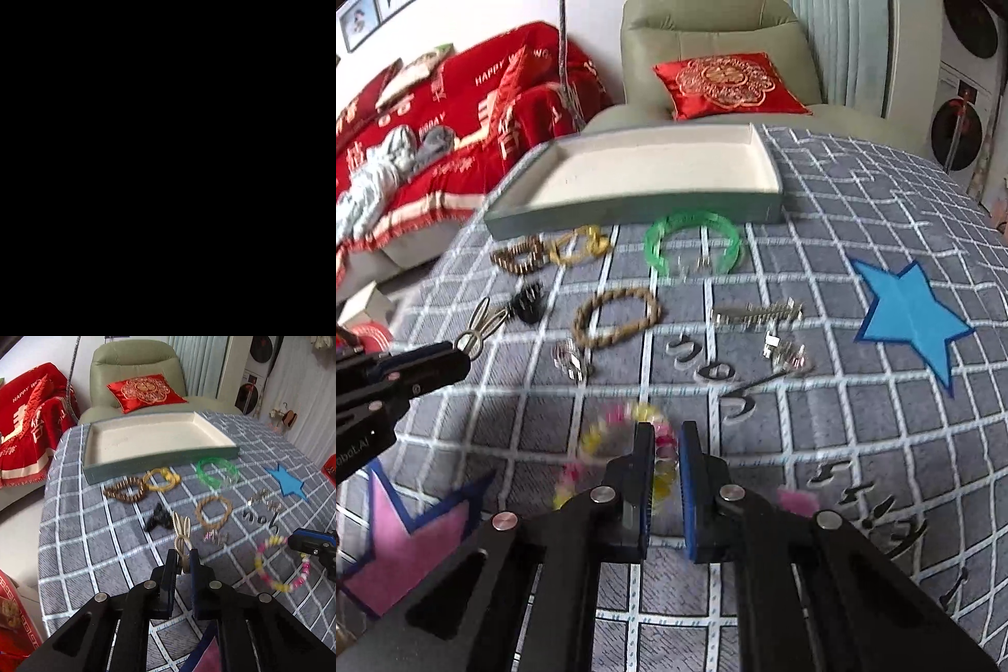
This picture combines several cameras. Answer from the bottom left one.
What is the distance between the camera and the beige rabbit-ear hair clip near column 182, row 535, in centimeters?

14.2 centimeters

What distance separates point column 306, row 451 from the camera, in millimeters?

1541 millimeters

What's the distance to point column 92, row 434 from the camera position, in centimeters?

33.6 centimeters

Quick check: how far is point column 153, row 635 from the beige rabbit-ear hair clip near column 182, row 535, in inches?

4.1 inches

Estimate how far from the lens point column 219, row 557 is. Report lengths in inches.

6.7 inches

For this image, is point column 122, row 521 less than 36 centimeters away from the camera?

Yes

